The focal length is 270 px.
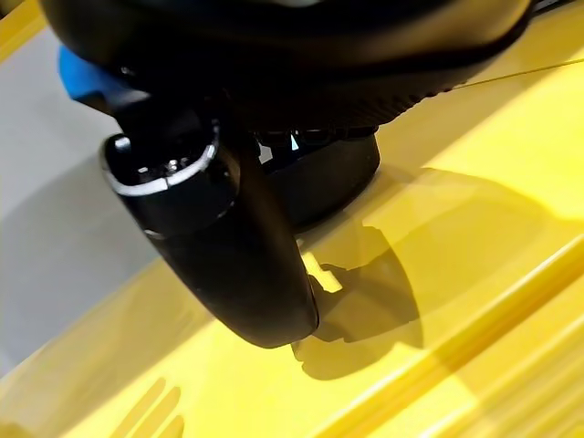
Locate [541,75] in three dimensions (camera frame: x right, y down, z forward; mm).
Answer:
(161, -99, 175)

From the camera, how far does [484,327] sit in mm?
86

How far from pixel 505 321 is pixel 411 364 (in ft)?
0.104

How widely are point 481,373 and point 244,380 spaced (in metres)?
0.091

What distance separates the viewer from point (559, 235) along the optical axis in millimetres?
91

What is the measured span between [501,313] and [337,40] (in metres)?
0.091

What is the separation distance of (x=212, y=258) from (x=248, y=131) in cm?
3.2

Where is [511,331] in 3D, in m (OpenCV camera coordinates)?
(0.067, 0.031, 0.084)

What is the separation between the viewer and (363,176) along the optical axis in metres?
0.175

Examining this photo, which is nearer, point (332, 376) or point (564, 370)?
point (564, 370)

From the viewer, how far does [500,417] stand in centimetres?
7.1

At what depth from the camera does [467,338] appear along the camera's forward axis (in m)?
0.086

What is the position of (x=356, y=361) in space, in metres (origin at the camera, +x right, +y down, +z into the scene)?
(0.023, 0.047, 0.098)

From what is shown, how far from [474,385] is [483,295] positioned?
28 mm

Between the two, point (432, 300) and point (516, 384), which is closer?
point (516, 384)

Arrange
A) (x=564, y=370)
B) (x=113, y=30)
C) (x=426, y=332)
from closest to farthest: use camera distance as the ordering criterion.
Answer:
(x=113, y=30), (x=564, y=370), (x=426, y=332)

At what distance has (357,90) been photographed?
57mm

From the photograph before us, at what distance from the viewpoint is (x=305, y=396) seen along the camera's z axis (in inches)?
3.93

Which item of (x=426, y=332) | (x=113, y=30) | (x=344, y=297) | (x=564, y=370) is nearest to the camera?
(x=113, y=30)

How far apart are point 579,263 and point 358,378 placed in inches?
3.08

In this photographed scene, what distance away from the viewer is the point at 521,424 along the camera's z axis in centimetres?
6.9

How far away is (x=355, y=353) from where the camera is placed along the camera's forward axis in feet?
0.331

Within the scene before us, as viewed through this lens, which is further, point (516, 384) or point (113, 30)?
point (516, 384)
